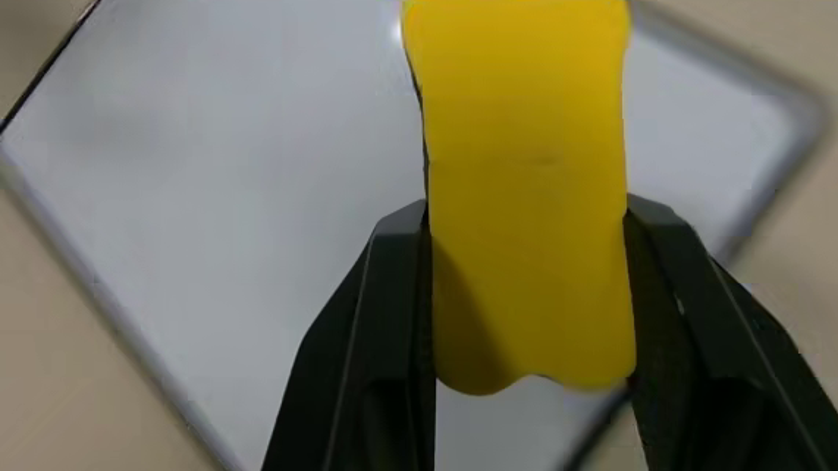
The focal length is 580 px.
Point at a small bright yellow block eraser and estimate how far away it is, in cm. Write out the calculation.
Location: (517, 56)
Edge pixels: (427, 183), (625, 179)
Apparent span = sqrt((625 - 427)**2 + (183 - 179)**2) = 198 px
True span ~ 3.0 cm
Depth = focal length * true span / apparent span = 580 * 3.0 / 198 = 8.8 cm
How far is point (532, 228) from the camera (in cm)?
8.6
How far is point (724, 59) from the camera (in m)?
0.182
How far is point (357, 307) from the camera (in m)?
0.070
